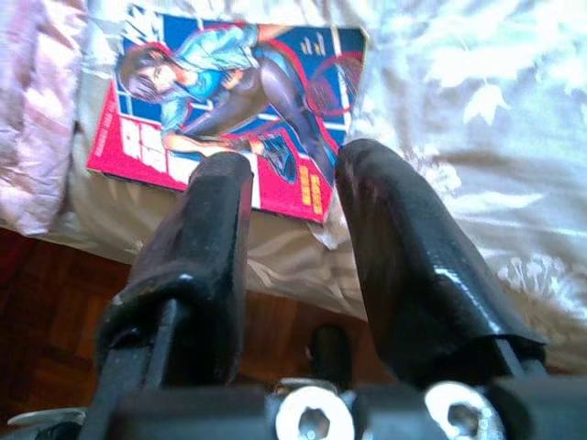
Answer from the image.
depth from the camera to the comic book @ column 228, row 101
0.300 m
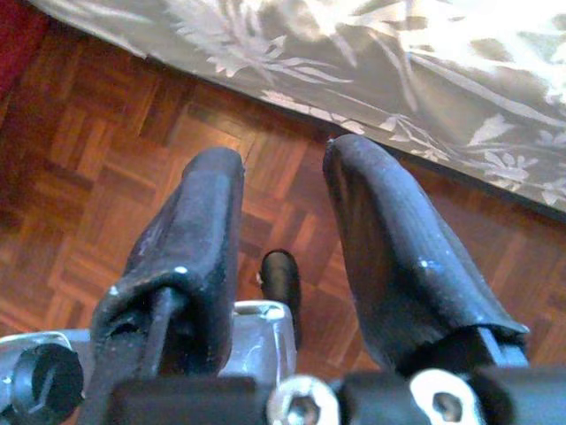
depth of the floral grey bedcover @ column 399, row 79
0.315 m
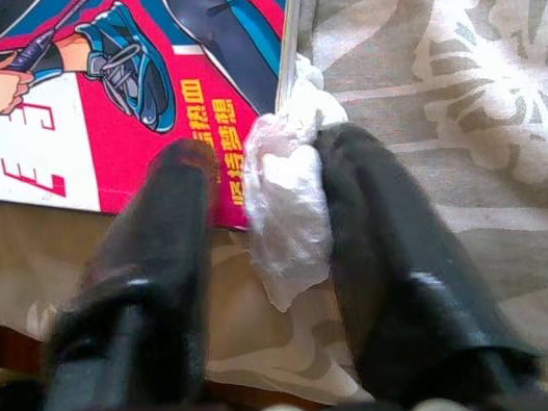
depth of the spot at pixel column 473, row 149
0.103 m
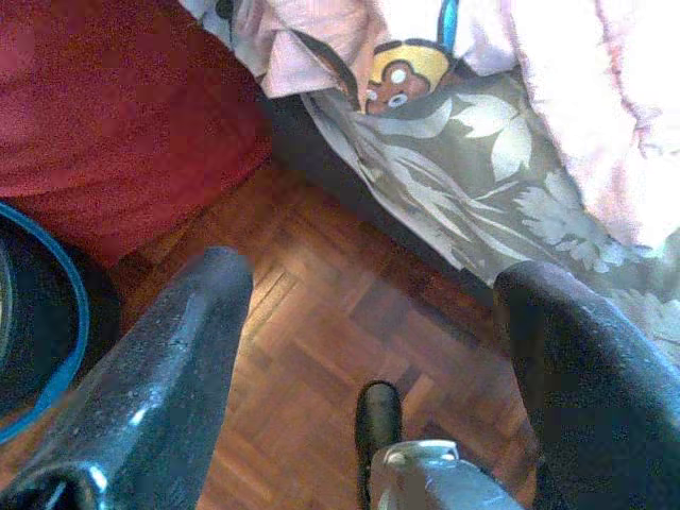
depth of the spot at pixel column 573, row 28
0.257 m
